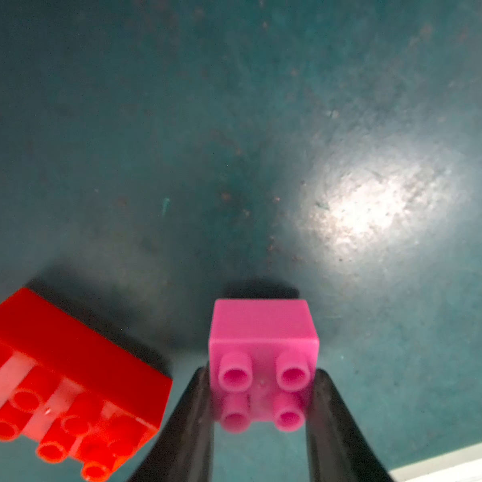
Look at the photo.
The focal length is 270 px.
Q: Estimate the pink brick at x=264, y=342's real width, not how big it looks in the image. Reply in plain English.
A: From the image, the width of the pink brick at x=264, y=342 is estimated at 0.031 m.
